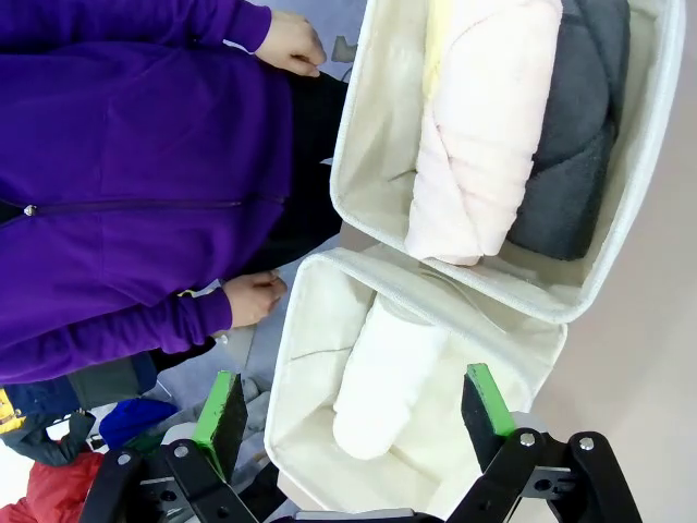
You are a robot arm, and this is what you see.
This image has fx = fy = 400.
farther item, the surface at (31, 197) vs the surface at (513, 360): the surface at (31, 197)
the surface at (351, 120) or the surface at (127, 61) in front: the surface at (351, 120)
larger camera distance the surface at (672, 161) or the surface at (36, 147): the surface at (36, 147)
